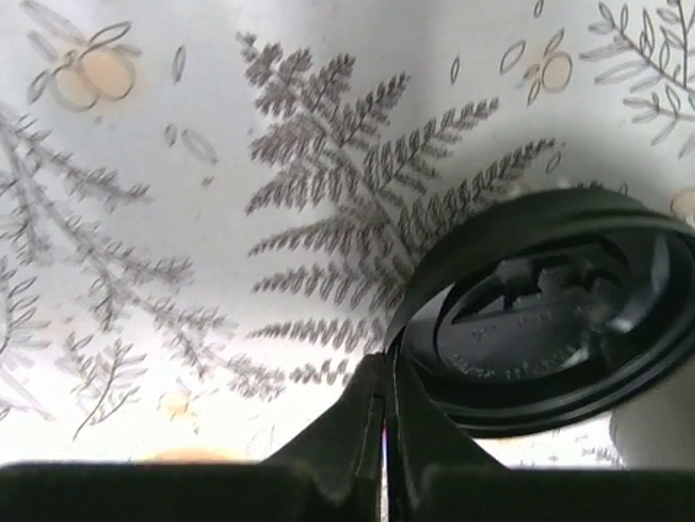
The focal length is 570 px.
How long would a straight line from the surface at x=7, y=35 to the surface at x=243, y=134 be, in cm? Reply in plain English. A string stretched from the surface at x=7, y=35 to the surface at x=243, y=134 would measure 4.5 cm.
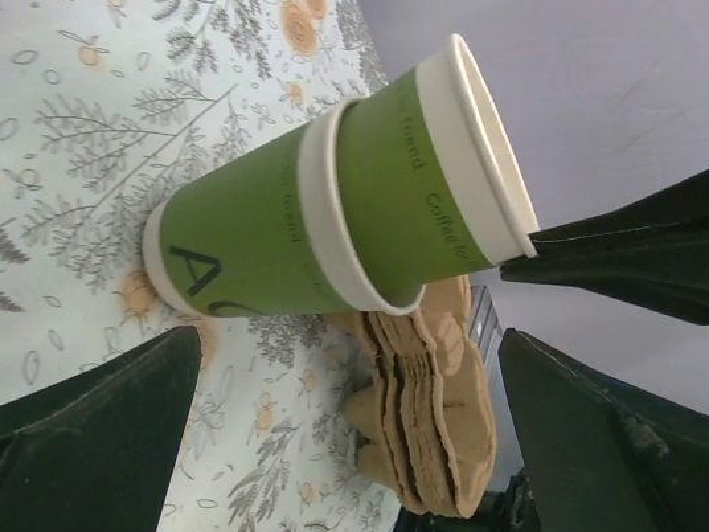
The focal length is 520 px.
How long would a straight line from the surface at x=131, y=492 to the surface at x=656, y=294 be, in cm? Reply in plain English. A string stretched from the surface at x=131, y=492 to the surface at x=656, y=294 would measure 17.4 cm.
